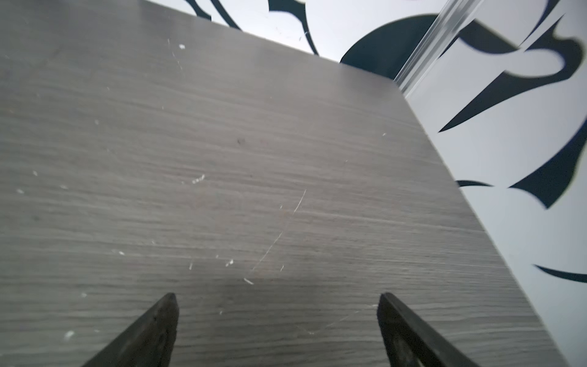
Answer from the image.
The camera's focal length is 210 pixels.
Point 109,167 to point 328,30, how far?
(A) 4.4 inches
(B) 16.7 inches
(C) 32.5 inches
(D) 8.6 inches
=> (B) 16.7 inches
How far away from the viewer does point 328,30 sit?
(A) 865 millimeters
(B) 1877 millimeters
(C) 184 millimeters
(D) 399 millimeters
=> (D) 399 millimeters
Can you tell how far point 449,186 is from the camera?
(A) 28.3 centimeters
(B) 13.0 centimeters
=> (A) 28.3 centimeters
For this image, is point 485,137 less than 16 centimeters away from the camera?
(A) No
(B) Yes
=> (A) No
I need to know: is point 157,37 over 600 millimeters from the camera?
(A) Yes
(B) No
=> (B) No
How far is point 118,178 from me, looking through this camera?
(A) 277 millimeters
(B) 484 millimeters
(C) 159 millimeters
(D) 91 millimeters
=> (C) 159 millimeters
